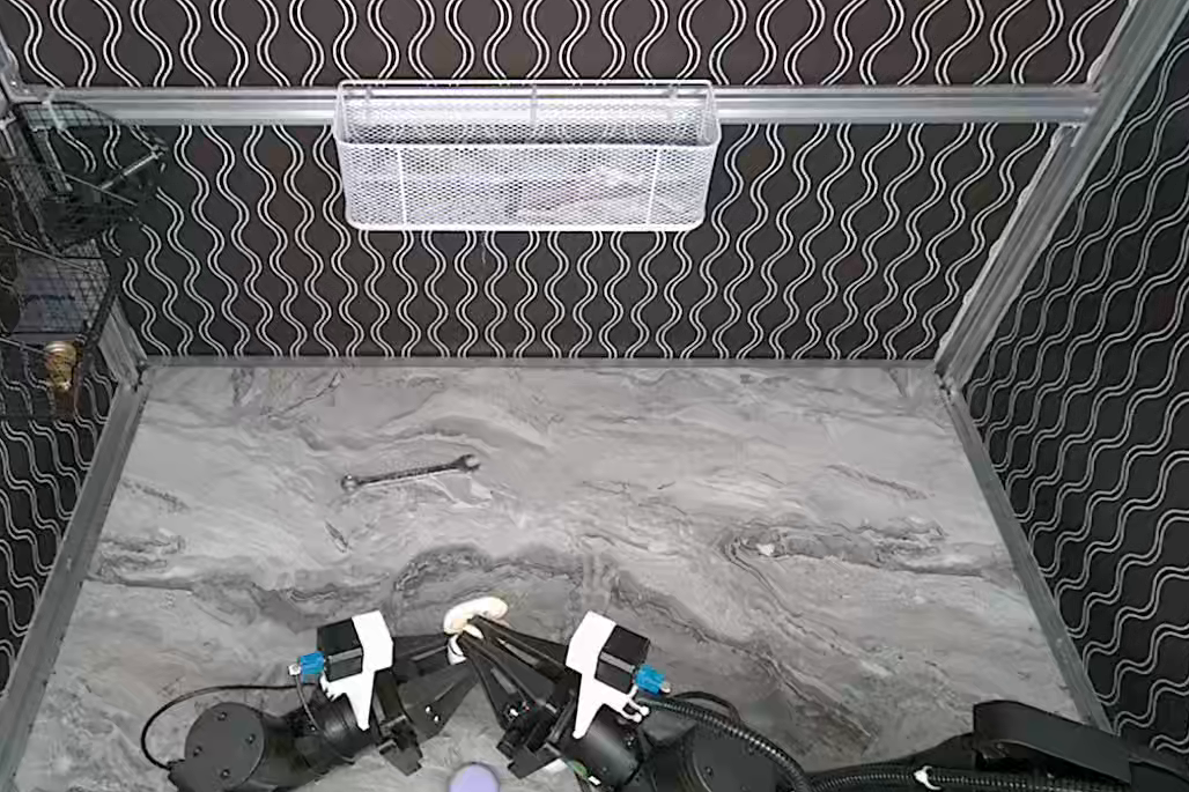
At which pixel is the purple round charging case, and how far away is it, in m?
(474, 791), 0.845 m
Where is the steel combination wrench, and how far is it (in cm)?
(460, 459), 111.8 cm
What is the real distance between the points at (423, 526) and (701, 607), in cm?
34.4
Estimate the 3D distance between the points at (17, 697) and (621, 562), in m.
0.706
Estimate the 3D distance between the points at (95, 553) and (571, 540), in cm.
57.3
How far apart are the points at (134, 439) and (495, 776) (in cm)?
65.7
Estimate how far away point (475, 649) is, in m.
0.630
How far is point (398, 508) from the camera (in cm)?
107.6
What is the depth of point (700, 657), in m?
0.963
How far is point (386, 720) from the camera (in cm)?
63.1
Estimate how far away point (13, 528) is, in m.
0.980
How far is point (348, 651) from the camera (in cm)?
58.2
